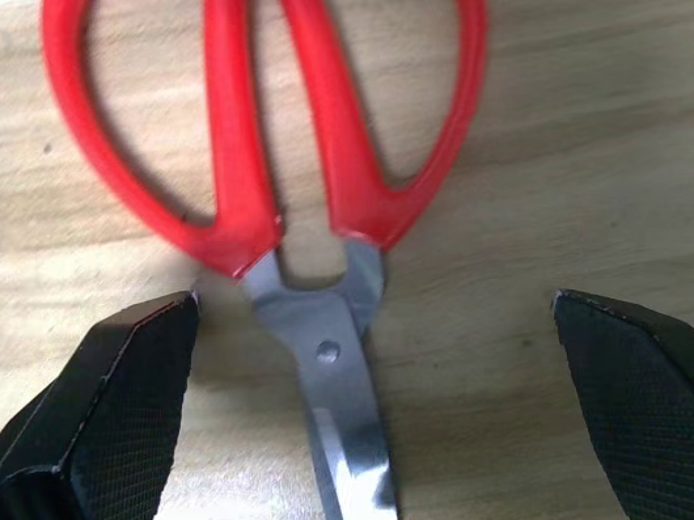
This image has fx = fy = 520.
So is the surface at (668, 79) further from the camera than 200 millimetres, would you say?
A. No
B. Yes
A
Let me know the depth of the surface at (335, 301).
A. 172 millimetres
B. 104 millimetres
B
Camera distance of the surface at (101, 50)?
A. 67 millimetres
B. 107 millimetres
B
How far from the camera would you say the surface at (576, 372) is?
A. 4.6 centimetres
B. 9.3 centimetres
B
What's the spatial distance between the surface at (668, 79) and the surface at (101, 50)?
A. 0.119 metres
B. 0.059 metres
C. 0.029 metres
A
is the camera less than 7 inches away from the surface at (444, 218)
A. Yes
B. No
A
